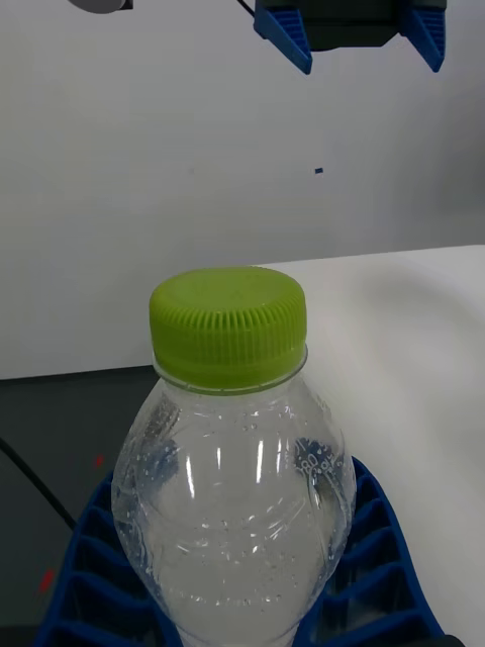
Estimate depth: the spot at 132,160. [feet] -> It's roughly 4.9 ft from the lens.
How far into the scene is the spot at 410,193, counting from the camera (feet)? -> It's about 5.2 ft away.
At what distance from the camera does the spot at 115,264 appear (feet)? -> Around 5.5 ft.
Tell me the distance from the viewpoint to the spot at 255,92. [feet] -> About 4.7 ft.
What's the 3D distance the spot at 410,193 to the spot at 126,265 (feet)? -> About 4.0 ft apart.
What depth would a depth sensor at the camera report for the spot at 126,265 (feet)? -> Roughly 5.5 ft.
